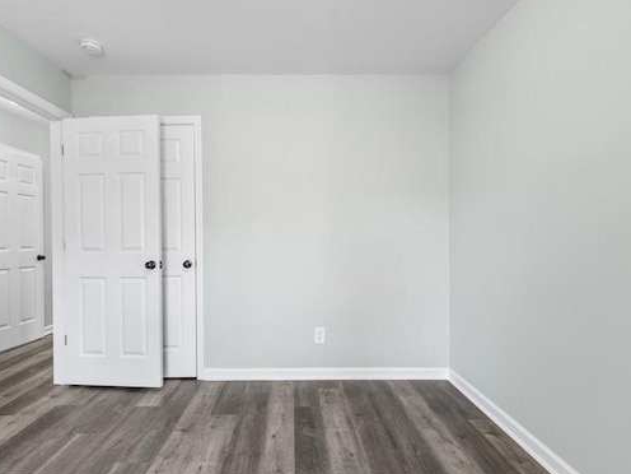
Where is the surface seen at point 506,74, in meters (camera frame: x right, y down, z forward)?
(1.12, -0.96, 2.16)

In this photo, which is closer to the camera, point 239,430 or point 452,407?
point 239,430

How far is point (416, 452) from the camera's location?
1863 millimetres

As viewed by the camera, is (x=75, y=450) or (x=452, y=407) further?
(x=452, y=407)

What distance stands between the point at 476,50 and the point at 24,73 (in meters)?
3.06

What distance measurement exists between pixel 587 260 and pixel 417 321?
1480 mm

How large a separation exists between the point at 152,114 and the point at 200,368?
6.82 ft

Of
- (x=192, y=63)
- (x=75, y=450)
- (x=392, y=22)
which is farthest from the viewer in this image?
(x=192, y=63)

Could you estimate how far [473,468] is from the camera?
1760mm

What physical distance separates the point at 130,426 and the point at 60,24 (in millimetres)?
2497

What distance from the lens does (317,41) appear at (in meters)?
2.35

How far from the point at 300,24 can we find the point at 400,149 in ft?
4.00

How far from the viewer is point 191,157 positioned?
9.05ft

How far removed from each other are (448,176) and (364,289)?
1141mm

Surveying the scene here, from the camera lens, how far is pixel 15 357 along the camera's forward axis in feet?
10.4

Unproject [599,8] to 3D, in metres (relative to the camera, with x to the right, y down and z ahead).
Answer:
(1.15, -0.93, 1.52)

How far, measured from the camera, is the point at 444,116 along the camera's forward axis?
2919 millimetres

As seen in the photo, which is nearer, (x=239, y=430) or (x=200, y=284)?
(x=239, y=430)

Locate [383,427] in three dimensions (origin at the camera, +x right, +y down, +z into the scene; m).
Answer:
(0.40, 1.14, 2.11)

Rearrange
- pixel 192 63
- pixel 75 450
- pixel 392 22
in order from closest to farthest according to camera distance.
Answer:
pixel 75 450 → pixel 392 22 → pixel 192 63

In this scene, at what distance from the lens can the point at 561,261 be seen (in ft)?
5.69

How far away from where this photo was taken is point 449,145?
2910 mm

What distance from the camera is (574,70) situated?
1657mm
